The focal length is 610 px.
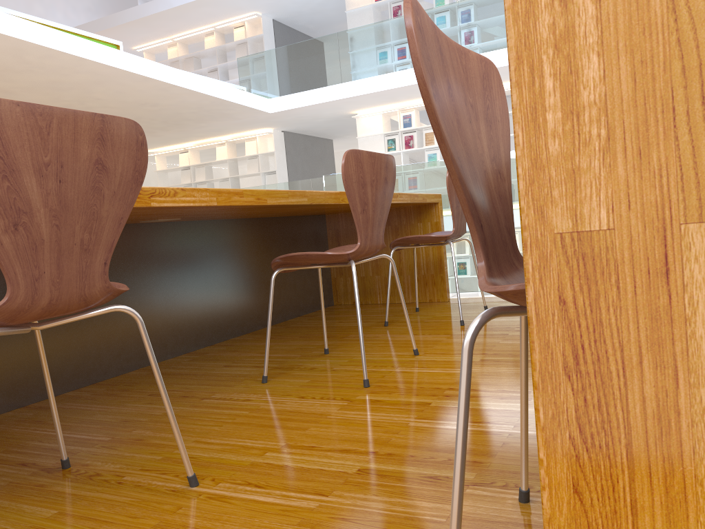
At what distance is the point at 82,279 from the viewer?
1.01 meters

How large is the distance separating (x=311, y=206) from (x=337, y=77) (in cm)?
717

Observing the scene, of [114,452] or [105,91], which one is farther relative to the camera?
[105,91]

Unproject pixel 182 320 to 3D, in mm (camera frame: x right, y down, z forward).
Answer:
(-715, 235, 2562)

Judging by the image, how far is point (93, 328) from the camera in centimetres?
216

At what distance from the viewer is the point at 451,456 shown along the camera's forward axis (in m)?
1.20

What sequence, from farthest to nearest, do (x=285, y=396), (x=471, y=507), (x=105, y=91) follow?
1. (x=105, y=91)
2. (x=285, y=396)
3. (x=471, y=507)

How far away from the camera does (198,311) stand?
266 cm

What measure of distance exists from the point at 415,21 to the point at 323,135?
465 inches

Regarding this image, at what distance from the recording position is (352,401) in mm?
1643

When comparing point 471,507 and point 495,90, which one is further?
point 471,507

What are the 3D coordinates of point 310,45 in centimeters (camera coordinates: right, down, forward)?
(-63, -327, 914)

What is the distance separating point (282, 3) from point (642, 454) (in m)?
11.1

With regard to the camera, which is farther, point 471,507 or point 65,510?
point 65,510

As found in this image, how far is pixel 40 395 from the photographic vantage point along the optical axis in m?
1.97

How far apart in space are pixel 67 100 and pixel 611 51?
915 cm

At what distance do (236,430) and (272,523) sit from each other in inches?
20.3

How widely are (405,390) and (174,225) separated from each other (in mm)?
1336

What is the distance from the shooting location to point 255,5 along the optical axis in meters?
10.3

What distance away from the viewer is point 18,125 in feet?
2.90

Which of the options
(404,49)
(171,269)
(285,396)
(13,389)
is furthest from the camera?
(404,49)

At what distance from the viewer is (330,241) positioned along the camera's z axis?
371 cm

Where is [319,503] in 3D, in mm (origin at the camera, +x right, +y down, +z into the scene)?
(-57, 409, 1047)
